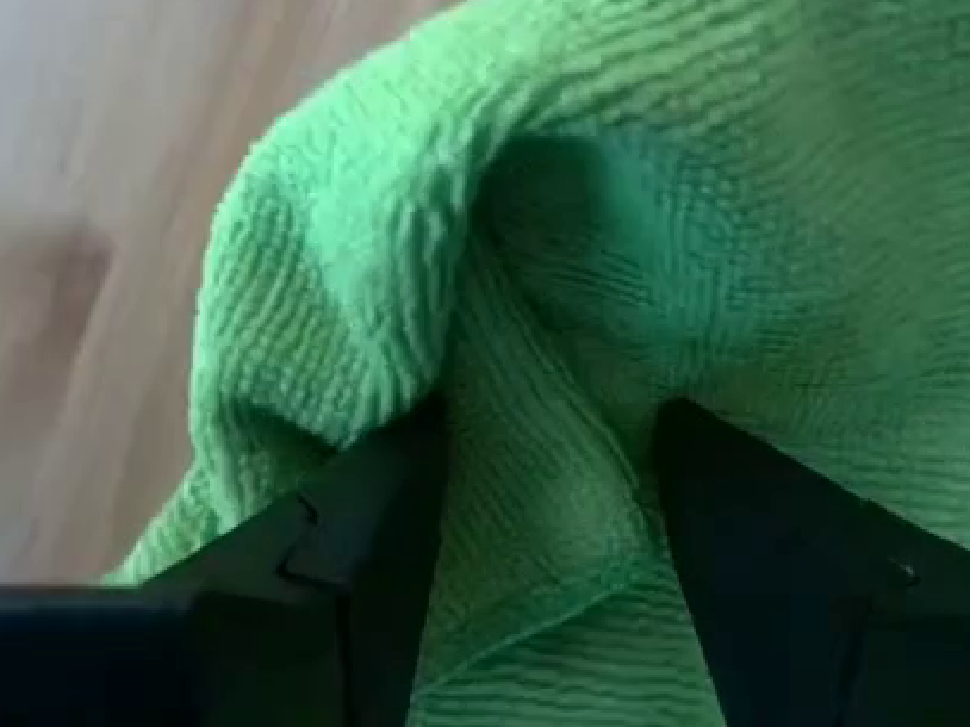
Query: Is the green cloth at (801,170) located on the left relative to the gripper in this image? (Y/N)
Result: N
